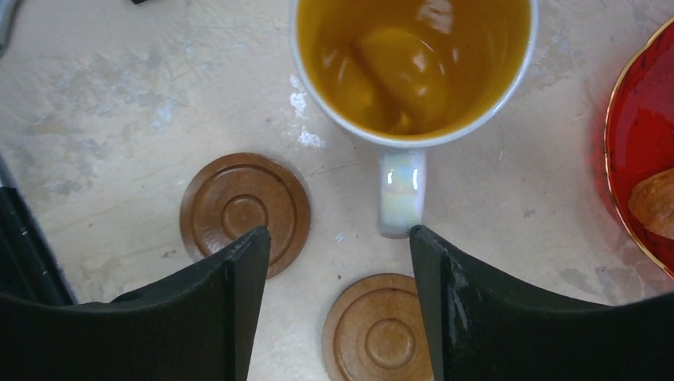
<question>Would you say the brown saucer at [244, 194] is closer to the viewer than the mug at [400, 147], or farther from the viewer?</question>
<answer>farther</answer>
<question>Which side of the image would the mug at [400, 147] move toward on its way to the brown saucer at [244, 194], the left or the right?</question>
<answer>left</answer>
